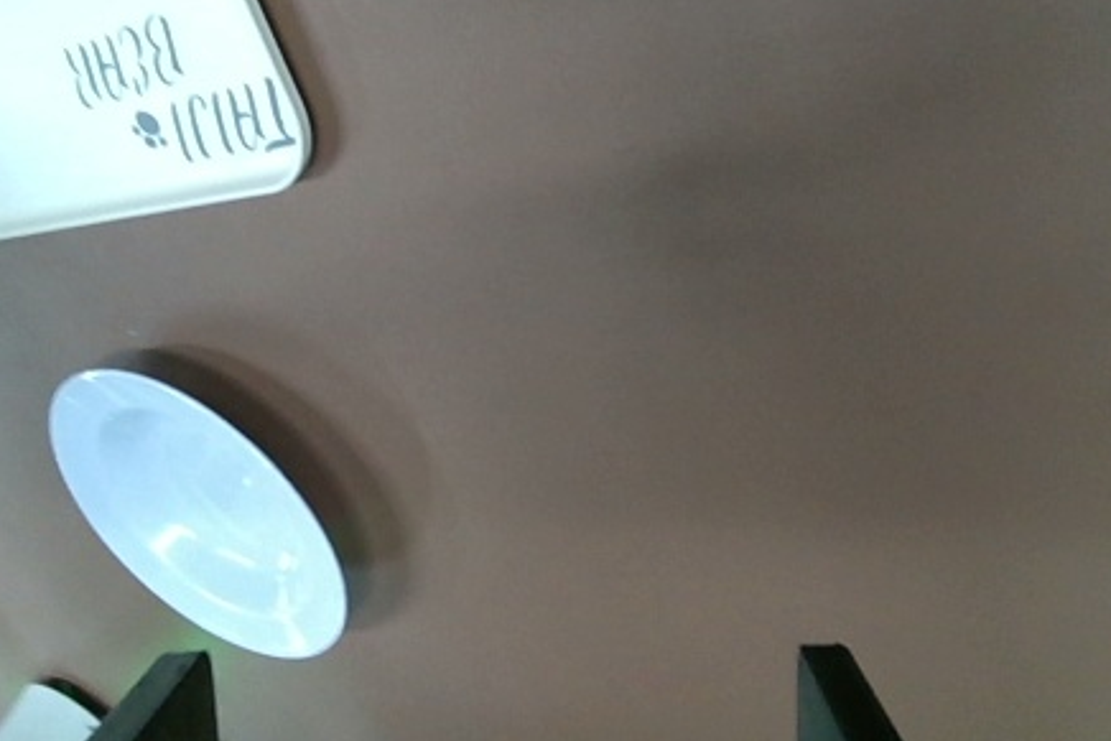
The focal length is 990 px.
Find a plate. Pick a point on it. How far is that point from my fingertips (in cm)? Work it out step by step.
Where the fingertips would meet: pixel (509, 660), depth ≈ 16.4 cm
Plate: pixel (192, 508), depth ≈ 62.6 cm
Forward = object depth - fingertip depth = 62.6 - 16.4 = 46.2 cm
Right of the fingertips ≈ -23.2 cm
Down from the fingertips ≈ 7.2 cm
Total distance = √(forward² + right² + down²) = √(46.2² + (-23.2)² + 7.2²) = 52.2 cm
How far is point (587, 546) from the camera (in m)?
0.492
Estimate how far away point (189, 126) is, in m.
0.457
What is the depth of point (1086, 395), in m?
0.335
